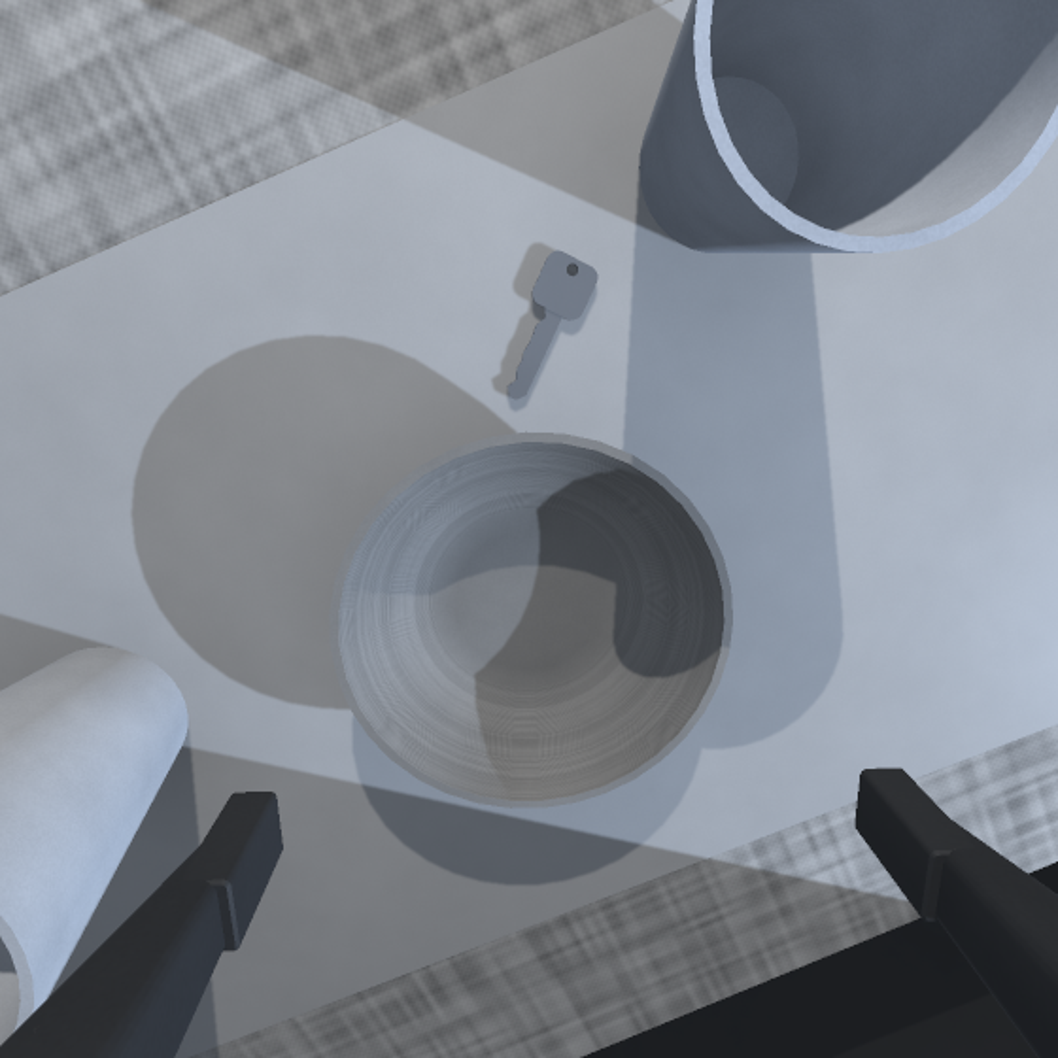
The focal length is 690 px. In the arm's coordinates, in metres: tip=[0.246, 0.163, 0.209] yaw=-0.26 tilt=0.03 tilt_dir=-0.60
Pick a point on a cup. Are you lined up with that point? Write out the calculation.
Cup: at (72, 803)
Spot straight below the gripper: (528, 581)
Gap right in the picture ≈ -0.126 m
Gap up in the picture ≈ -0.031 m
Picture right, in the arm's axes = (cos(yaw), sin(yaw)) = (cos(-0.26), sin(-0.26)) = (0.966, -0.257)
Picture up, in the arm's axes = (-sin(yaw), cos(yaw)) = (0.257, 0.966)
Move = gap right × picture right + gap up × picture up = -0.126 × (0.966, -0.257) + (-0.031) × (0.257, 0.966) = (-0.130, 0.002) m
Target = tip + move = (0.246, 0.163) + (-0.130, 0.002) = (0.116, 0.165) m
Distance to move = √((-0.130)² + 0.002²) = 0.130 m
Lined up (within 0.02 m)? 0.130 ≥ 0.02, so no
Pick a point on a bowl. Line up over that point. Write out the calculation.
Bowl: at (531, 620)
Spot straight below the gripper: (528, 581)
Gap right in the picture ≈ 0.001 m
Gap up in the picture ≈ -0.015 m
Picture right, in the arm's axes = (cos(yaw), sin(yaw)) = (cos(-0.26), sin(-0.26)) = (0.966, -0.257)
Picture up, in the arm's axes = (-sin(yaw), cos(yaw)) = (0.257, 0.966)
Move = gap right × picture right + gap up × picture up = 0.001 × (0.966, -0.257) + (-0.015) × (0.257, 0.966) = (-0.003, -0.015) m
Target = tip + move = (0.246, 0.163) + (-0.003, -0.015) = (0.243, 0.148) m
Distance to move = √((-0.003)² + (-0.015)²) = 0.015 m
Lined up to begin with (within 0.02 m)? 0.015 < 0.02, so yes
